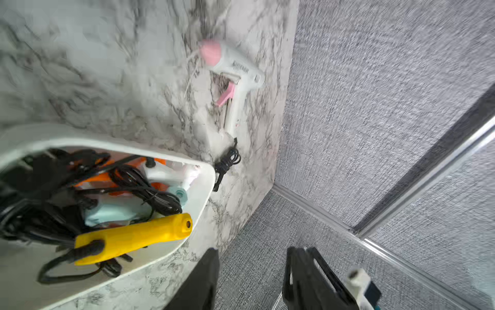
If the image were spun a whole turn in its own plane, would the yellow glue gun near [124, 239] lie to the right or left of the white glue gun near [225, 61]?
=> Left
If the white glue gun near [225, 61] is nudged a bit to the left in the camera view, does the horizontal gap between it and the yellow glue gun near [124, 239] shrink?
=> Yes
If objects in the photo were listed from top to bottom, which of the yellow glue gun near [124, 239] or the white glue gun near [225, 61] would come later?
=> The yellow glue gun
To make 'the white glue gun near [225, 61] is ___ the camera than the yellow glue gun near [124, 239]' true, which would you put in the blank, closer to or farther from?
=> Farther from
